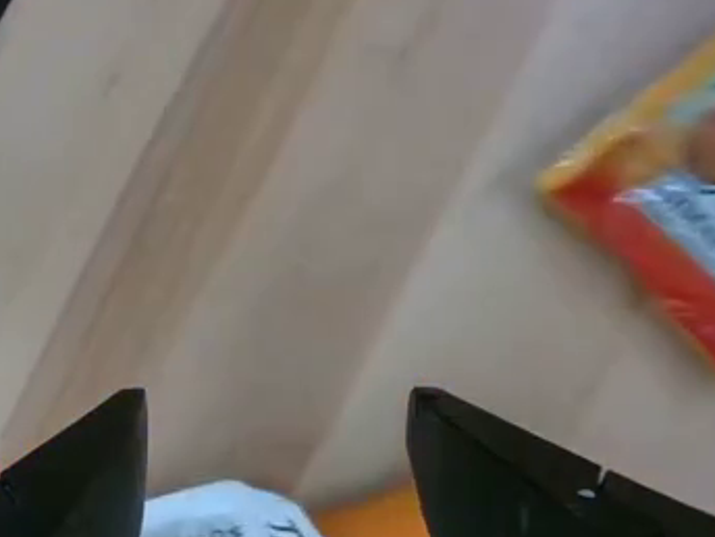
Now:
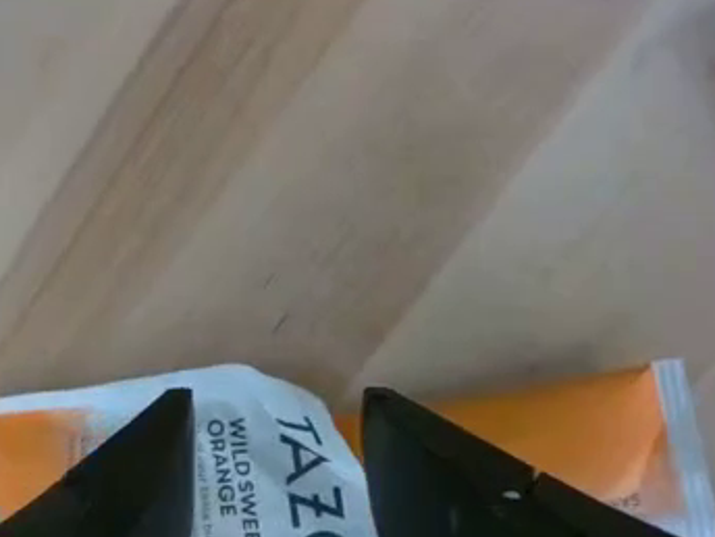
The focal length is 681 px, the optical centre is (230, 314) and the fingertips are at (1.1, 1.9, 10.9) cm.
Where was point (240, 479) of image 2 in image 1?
out of view
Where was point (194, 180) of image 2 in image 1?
[146, 342]
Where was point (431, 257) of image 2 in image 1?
[345, 374]
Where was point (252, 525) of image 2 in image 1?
out of view
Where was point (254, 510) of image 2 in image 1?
out of view
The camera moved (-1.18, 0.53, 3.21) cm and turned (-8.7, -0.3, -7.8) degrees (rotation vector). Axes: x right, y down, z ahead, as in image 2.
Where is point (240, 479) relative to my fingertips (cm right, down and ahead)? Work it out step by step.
In image 1: out of view, so can't triangulate
Depth by eye ≈ 12.0 cm
Right of the camera = (x - centre x) × depth / focal length = (240 - 230) × 12.0 / 681 = 0.2 cm
Down from the camera = (y - centre y) × depth / focal length = (479 - 314) × 12.0 / 681 = 2.9 cm
Offset = (right, down, depth) - fingertips = (0.2, 2.9, 12.0) - (1.1, 1.9, 10.9) = (-0.9, 1.0, 1.1) cm
Between the fingers? maybe
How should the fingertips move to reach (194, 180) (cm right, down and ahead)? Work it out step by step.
In image 1: (146, 342)
Lens distortion: small
Without the rotation = (146, 342) rotated by (8.7, 0.3, 7.8) degrees = (153, 227)
Disparity in y = 227 - 180 = 47 px
Pixels from centre = 227 - 314 = -87 px
Depth = (focal length × move down - pixels from centre × move ahead) / disparity = (681 × 0.53 - (-87) × 3.21) / 47 = (360.93 - (-279.27)) / 47 = 640.2 / 47 = 13.6 cm
Right of the camera = (x - centre x) × depth / focal length = (194 - 230) × 13.6 / 681 = -0.7 cm
Down from the camera = (y - centre y) × depth / focal length = (180 - 314) × 13.6 / 681 = -2.7 cm
Offset = (right, down, depth) - fingertips = (-0.7, -2.7, 13.6) - (1.1, 1.9, 10.9) = (-1.8, -4.6, 2.7) cm
Between the fingers? no
